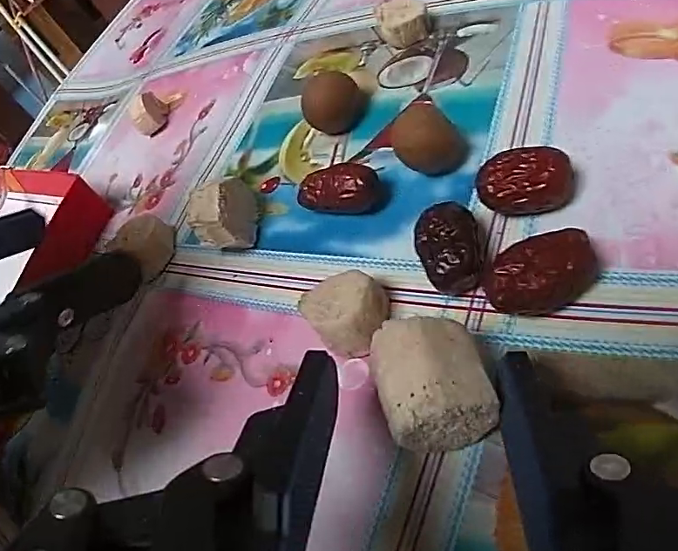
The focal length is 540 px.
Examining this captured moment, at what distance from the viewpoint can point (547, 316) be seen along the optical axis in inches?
5.10

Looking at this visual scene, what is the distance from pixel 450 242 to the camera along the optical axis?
139 millimetres

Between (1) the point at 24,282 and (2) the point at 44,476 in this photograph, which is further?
(1) the point at 24,282

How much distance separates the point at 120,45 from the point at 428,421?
464mm

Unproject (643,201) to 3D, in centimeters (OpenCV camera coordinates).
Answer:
(8.4, -1.9, 13.0)

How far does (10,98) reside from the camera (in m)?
3.122

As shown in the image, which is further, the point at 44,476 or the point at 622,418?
the point at 44,476

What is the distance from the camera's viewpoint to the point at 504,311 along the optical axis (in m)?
0.131

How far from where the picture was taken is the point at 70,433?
19.9cm

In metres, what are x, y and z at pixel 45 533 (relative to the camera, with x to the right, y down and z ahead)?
(-0.045, 0.039, 0.065)

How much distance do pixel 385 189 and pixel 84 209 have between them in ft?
0.555

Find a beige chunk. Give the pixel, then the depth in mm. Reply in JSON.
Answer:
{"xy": [435, 386], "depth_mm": 109}

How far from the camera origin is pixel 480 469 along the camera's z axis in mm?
118

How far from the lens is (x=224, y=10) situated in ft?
1.170

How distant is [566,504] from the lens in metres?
0.071

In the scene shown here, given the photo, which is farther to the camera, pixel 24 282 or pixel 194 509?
pixel 24 282

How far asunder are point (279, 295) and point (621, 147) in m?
0.119

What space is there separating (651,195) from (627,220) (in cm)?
1.1
